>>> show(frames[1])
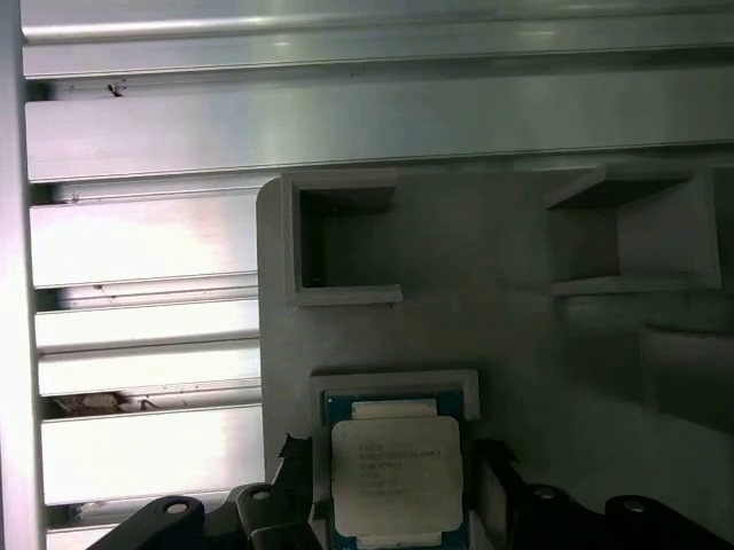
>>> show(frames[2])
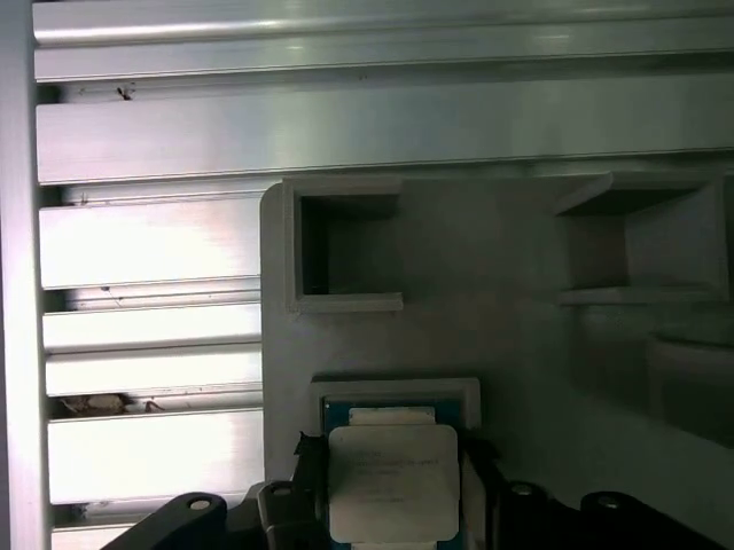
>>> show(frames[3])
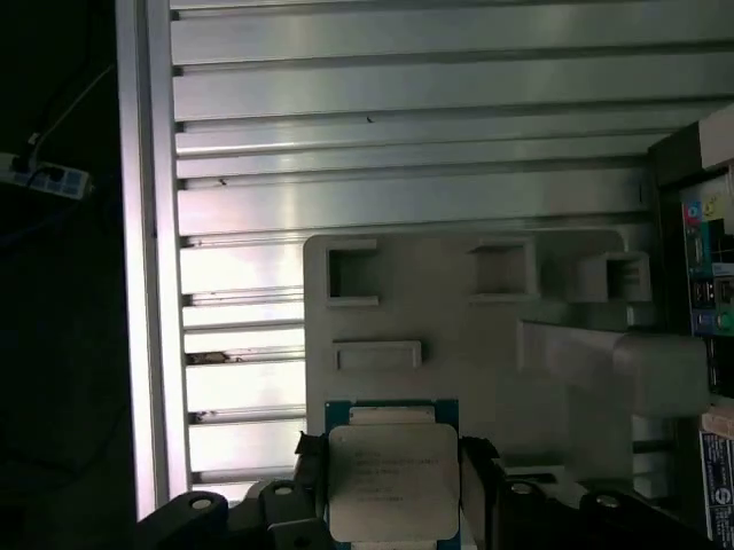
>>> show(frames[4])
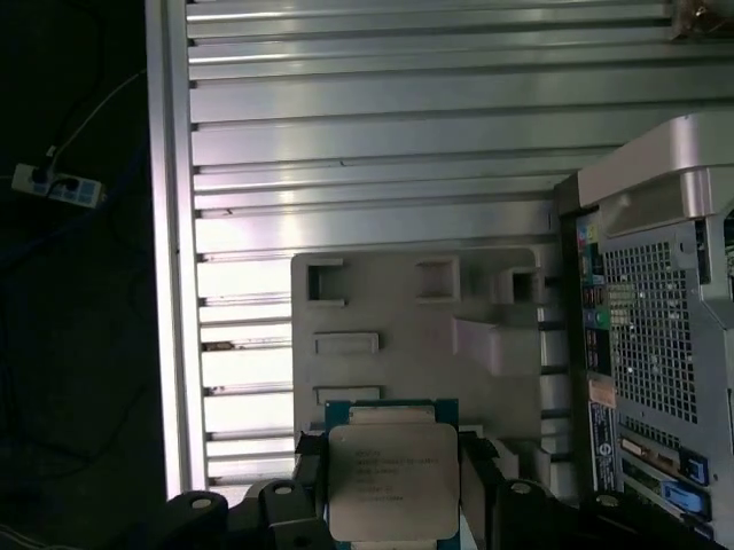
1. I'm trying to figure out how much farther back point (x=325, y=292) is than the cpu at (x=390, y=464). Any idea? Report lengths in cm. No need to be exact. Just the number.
25
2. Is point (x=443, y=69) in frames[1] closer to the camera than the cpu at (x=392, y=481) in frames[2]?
No.
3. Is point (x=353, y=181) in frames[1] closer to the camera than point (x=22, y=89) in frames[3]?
Yes.
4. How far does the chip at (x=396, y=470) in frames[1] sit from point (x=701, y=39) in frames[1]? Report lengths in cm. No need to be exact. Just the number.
21
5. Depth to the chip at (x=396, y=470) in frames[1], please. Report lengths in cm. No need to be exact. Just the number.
15
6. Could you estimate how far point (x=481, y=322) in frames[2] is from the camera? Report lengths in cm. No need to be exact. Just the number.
17
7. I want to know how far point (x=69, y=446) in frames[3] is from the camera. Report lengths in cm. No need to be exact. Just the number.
110
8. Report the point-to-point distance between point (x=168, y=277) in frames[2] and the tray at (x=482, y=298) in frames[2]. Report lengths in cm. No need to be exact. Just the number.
12
